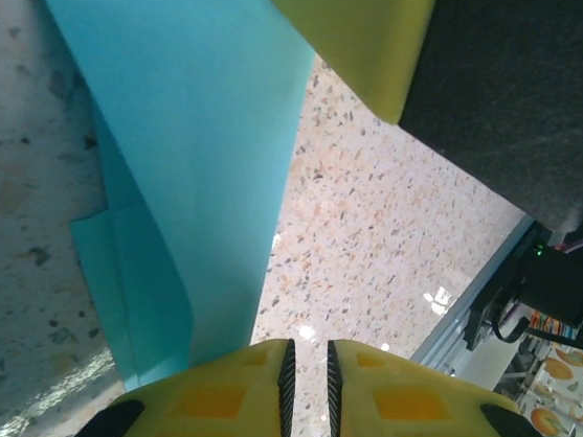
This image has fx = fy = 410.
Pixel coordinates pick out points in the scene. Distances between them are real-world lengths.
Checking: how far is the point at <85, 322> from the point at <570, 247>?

Close to 0.413m.

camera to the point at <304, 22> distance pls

The camera is 0.068m from the point at <304, 22>.

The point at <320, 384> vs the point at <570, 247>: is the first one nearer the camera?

yes

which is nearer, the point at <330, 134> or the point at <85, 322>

The point at <85, 322>, by the look of it.

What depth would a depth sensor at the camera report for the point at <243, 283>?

I'd say 0.099m.

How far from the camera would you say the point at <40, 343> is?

The point at <40, 343> sits about 0.074m away.

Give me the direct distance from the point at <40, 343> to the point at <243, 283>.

They're about 0.042m apart.

